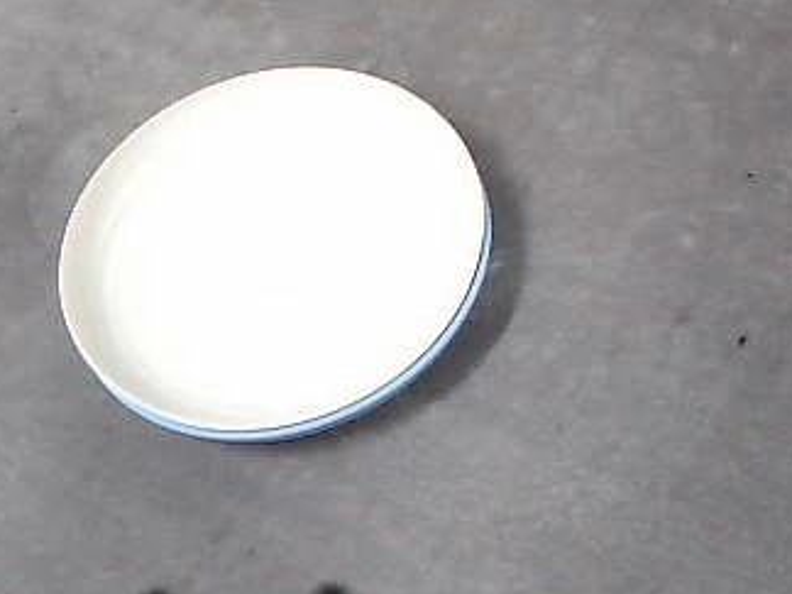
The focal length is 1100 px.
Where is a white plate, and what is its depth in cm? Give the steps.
Position in the image: (272, 260)
Edge pixels: (71, 335), (475, 174)
Size in pixels = √((475 − 71)² + (335 − 174)²) = 435 px
True size ≈ 20.0 cm
Distance = focal length × true size / size in pixels = 1100 × 20.0 / 435 = 50.6 cm
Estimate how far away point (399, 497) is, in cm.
45.1
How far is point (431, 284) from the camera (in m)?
0.490
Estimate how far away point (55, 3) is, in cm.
71.6
